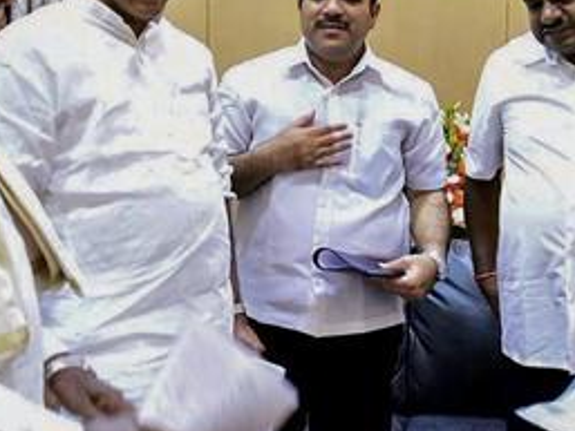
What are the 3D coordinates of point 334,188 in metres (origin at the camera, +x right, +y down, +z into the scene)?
(0.11, -0.06, 2.58)

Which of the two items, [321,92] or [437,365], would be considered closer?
[321,92]

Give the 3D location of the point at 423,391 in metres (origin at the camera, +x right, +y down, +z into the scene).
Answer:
(0.41, 0.53, 3.39)

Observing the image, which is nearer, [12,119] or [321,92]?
[12,119]

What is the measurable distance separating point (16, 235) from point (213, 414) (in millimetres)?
308

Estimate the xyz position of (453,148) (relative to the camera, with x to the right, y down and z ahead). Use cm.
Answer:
(54, -22, 369)

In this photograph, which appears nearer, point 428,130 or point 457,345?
point 428,130

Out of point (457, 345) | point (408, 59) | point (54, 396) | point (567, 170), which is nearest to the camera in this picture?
point (54, 396)

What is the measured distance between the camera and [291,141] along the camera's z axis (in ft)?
8.40

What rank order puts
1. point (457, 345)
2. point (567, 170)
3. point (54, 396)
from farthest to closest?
point (457, 345), point (567, 170), point (54, 396)

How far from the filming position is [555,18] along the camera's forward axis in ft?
7.57

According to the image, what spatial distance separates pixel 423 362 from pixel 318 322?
3.02 ft

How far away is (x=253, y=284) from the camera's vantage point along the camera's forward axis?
8.66ft

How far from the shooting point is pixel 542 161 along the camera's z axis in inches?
93.1

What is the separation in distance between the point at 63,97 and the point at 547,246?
40.7 inches

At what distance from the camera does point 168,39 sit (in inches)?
85.5

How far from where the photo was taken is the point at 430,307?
3385 millimetres

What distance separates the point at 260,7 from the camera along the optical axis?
4.26 metres

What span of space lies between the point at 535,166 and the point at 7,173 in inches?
51.5

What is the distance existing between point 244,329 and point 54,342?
0.93 meters

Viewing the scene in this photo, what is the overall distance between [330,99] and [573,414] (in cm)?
120

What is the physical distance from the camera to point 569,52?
2.35 m

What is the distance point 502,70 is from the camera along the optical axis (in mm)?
2491
